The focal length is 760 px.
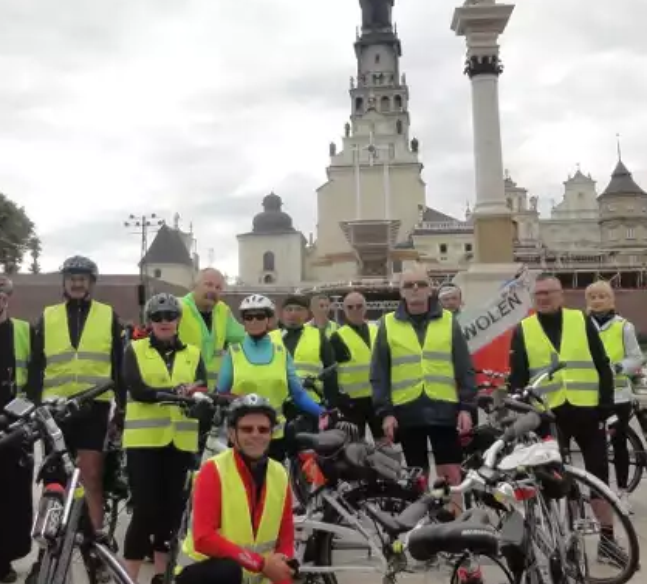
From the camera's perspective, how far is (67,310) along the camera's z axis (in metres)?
5.19

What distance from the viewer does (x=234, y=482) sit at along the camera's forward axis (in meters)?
3.58

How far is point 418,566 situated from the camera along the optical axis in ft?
13.3

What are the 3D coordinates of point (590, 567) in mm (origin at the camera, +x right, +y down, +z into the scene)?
(1732, 1786, 4940)

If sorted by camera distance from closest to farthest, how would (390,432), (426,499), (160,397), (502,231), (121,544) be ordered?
(426,499) < (160,397) < (390,432) < (121,544) < (502,231)

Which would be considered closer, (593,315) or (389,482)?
(389,482)

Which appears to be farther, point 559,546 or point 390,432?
point 390,432

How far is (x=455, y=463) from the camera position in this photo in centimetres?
524

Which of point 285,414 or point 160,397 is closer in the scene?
point 160,397

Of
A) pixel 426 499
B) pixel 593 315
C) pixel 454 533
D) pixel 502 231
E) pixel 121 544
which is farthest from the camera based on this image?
pixel 502 231

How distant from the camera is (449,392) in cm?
509

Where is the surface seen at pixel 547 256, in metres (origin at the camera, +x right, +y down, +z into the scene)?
(18.93, -3.01, 64.08)

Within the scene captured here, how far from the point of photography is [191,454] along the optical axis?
4669mm

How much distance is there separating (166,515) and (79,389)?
1.16 m

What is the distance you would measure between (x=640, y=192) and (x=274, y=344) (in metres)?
76.1

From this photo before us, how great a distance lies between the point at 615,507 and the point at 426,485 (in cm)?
112

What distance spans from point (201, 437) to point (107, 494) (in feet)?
3.45

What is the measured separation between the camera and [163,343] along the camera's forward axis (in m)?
4.65

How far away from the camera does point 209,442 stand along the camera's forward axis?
465 centimetres

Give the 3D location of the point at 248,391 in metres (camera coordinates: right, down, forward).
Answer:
(-0.47, 0.62, 4.78)

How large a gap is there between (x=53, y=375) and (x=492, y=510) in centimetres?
322

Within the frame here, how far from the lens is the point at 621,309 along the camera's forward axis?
45432 mm

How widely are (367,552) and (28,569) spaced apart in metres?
2.72
